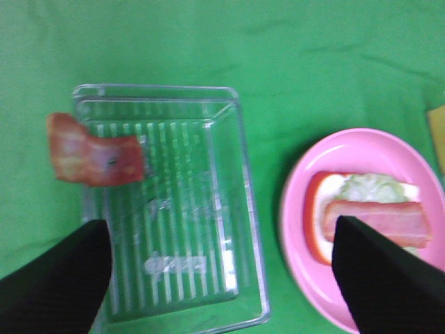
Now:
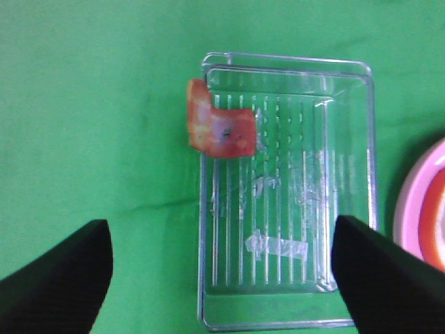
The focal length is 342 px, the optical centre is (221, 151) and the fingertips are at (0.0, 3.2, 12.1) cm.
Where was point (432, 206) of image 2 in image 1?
[310, 207]
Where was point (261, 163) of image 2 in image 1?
[152, 186]
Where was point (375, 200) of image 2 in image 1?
[254, 209]
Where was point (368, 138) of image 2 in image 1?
[242, 154]
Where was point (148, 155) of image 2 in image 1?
[30, 192]
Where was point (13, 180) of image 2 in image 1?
out of view
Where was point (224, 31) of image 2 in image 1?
[100, 63]
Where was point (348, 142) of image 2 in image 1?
[231, 159]
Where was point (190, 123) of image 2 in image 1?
[54, 157]
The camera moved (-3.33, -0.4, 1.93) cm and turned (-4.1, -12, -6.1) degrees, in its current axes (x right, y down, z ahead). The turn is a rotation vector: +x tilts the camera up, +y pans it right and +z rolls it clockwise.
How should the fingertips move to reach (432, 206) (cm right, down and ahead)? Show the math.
Same point in image 1: (310, 207)
Lens distortion: small
Corrected for the turn = (310, 207) rotated by (4.1, 12, 6.1) degrees = (385, 199)
Shift in x = 385 - 432 = -47 px
Pixels from centre = 385 - 221 = 164 px
Depth = (focal length * move right - pixels from centre * move ahead) / shift = (342 * (-3.33) - 164 * 1.93) / (-47) = (-1138.86 - 316.52) / (-47) = -1455.38 / (-47) = 31.0 cm
Right of the camera ~ 18.9 cm
Down from the camera ~ 4.9 cm
From the fingertips = (right, down, depth) - fingertips = (18.9, 4.9, 31.0) - (0.0, 3.2, 12.1) = (18.9, 1.7, 18.9) cm
Between the fingers? no
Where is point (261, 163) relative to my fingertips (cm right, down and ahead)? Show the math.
Same point in image 1: (152, 186)
Lens distortion: small
Corrected for the turn = (152, 186) rotated by (4.1, 12, 6.1) degrees = (223, 157)
Shift in x = 223 - 261 = -38 px
Pixels from centre = 223 - 221 = 2 px
Depth = (focal length * move right - pixels from centre * move ahead) / shift = (342 * (-3.33) - 2 * 1.93) / (-38) = (-1138.86 - 3.86) / (-38) = -1142.72 / (-38) = 30.1 cm
Right of the camera = (x - centre x) * depth / focal length = (261 - 221) * 30.1 / 342 = 3.5 cm
Down from the camera = (y - centre y) * depth / focal length = (163 - 151) * 30.1 / 342 = 1.1 cm
From the fingertips = (right, down, depth) - fingertips = (3.5, 1.1, 30.1) - (0.0, 3.2, 12.1) = (3.5, -2.1, 18.0) cm
Between the fingers? no
